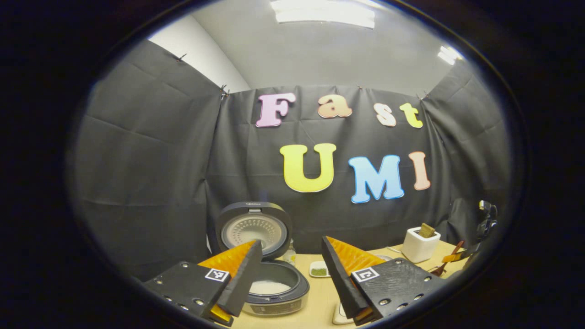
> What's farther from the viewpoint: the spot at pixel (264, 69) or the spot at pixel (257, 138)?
The spot at pixel (264, 69)
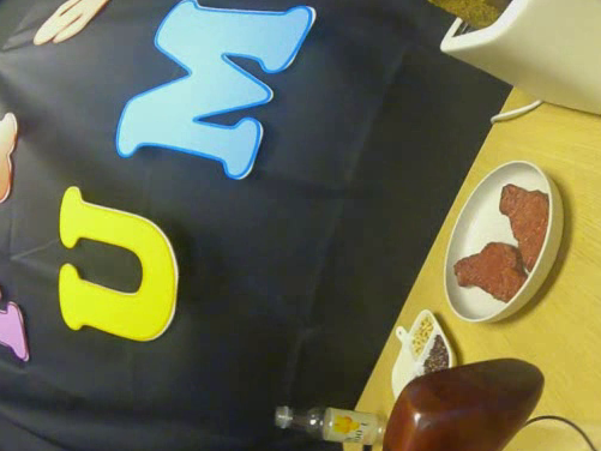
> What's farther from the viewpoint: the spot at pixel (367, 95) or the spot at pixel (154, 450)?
The spot at pixel (154, 450)
